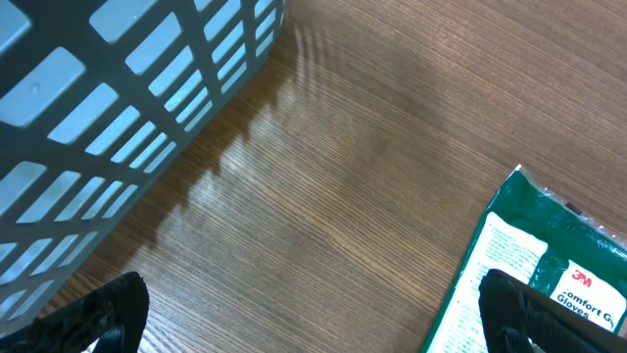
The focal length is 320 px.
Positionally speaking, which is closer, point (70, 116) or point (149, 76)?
point (70, 116)

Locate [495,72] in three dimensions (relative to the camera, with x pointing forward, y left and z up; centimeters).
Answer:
(29.7, -16.9, 9.9)

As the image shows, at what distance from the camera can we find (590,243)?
259 millimetres

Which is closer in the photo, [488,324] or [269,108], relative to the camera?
[488,324]

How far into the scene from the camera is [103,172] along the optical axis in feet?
0.514

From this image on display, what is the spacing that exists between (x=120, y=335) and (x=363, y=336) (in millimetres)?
203

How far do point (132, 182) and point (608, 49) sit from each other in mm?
440

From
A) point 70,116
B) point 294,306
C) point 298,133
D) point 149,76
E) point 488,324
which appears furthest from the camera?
point 298,133

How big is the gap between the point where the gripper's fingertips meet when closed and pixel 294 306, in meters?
0.163

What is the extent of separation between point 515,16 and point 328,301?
323 mm

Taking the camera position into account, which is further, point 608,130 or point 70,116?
point 608,130

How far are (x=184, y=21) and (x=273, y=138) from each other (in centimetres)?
14.3

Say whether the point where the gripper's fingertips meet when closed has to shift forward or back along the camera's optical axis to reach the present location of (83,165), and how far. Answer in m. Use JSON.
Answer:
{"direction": "forward", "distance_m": 0.042}

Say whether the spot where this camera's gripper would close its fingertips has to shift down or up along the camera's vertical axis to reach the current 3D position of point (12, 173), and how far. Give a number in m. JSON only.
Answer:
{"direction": "up", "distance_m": 0.035}

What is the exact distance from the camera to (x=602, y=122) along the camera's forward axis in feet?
0.970

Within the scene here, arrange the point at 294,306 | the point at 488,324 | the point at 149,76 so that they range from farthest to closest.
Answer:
the point at 294,306 → the point at 149,76 → the point at 488,324

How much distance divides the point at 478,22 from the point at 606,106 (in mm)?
145

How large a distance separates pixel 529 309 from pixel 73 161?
16.2 cm

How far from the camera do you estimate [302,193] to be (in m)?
0.261

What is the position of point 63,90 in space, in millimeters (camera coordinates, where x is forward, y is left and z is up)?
(100, 80, 27)

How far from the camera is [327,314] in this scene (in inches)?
9.64

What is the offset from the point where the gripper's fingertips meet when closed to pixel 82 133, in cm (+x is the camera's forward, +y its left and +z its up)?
(2.6, 8.9, 5.0)

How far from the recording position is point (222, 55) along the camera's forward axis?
0.596ft

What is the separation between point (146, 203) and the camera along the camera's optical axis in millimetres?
249

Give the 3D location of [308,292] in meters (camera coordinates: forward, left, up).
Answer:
(0.247, 0.006, -0.090)

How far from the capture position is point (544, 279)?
0.818ft

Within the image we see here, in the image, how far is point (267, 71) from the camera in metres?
0.279
